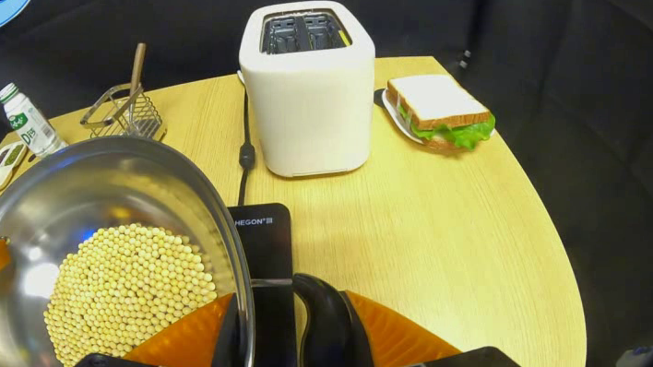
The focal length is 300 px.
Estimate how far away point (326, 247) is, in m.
0.284
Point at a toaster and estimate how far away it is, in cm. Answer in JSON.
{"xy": [291, 71], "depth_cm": 23.4}
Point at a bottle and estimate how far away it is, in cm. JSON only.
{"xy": [33, 136], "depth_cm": 37.8}
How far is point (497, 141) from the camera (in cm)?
33.9
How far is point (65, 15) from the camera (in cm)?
48.3
